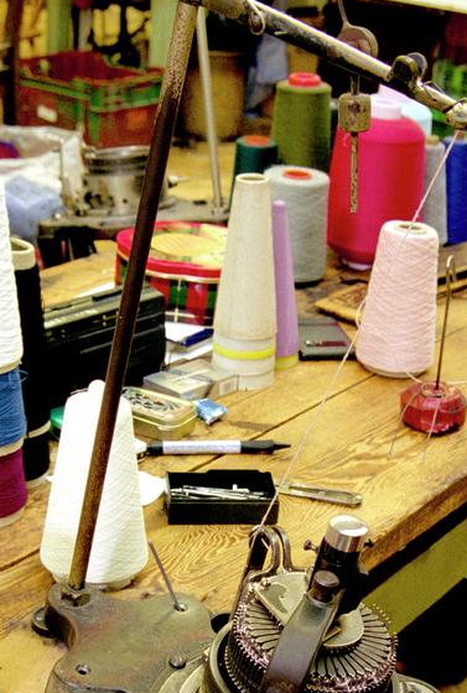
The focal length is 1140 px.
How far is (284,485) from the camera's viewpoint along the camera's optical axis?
57.5 inches

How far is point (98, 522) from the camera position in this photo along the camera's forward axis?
1236 millimetres

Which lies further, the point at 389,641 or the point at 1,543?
the point at 1,543

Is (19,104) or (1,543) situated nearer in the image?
(1,543)

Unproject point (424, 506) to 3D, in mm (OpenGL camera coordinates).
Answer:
(245, -206, -1448)

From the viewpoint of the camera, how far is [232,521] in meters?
1.40

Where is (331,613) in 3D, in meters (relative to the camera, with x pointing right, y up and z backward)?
(0.07, -0.20, -0.85)

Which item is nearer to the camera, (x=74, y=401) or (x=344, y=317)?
(x=74, y=401)

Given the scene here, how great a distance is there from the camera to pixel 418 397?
65.1 inches

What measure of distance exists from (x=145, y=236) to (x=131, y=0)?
5.27 meters

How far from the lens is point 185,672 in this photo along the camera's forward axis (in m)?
1.07

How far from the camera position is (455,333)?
2005 mm

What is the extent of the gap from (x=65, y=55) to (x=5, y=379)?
379cm

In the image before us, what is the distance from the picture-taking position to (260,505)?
139 centimetres

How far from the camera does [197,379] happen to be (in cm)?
170

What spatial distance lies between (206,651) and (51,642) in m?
0.19

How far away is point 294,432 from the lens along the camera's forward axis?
162 cm

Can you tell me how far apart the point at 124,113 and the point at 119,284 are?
286 cm

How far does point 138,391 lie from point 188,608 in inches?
19.8

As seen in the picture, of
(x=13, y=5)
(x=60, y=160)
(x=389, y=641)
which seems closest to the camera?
(x=389, y=641)

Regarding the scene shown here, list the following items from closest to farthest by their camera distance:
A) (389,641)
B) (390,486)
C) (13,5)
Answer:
1. (389,641)
2. (390,486)
3. (13,5)

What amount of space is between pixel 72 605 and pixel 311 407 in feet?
2.06

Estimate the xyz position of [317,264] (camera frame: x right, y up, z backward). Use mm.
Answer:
(159, 152, -2169)
